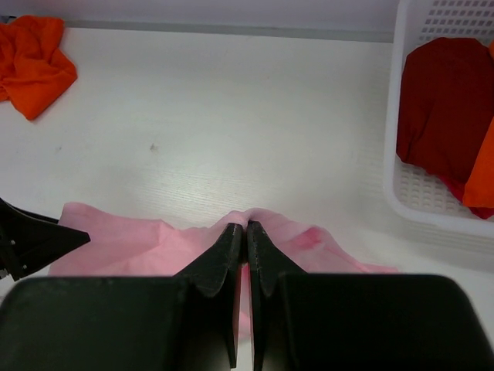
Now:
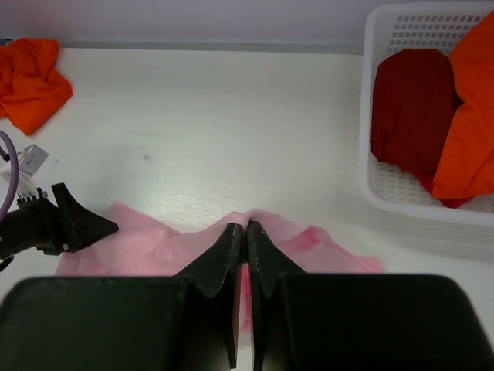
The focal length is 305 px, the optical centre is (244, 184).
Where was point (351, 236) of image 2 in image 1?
[369, 241]
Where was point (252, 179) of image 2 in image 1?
[263, 176]
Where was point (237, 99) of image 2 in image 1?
[250, 88]
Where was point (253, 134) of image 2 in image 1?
[267, 127]
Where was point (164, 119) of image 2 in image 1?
[173, 107]
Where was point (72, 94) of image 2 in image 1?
[76, 78]
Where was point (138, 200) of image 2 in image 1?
[143, 193]
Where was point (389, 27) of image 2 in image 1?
[423, 12]
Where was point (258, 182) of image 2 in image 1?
[270, 179]
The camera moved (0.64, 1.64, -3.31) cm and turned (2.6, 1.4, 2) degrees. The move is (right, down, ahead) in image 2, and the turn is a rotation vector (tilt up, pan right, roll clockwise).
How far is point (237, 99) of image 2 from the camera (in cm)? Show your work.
In image 1: (250, 88)
Lens distortion: small
Without the rotation = (250, 88) rotated by (-2.6, -1.4, -2) degrees = (239, 103)
Parallax in y = 103 − 99 = 4 px, too small to triangulate
Depth ≈ 59.0 cm
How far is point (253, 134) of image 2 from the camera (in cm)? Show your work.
In image 1: (267, 127)
Lens distortion: small
Without the rotation = (267, 127) rotated by (-2.6, -1.4, -2) degrees = (258, 141)
Parallax in y = 141 − 134 = 7 px, too small to triangulate
Depth ≈ 55.8 cm
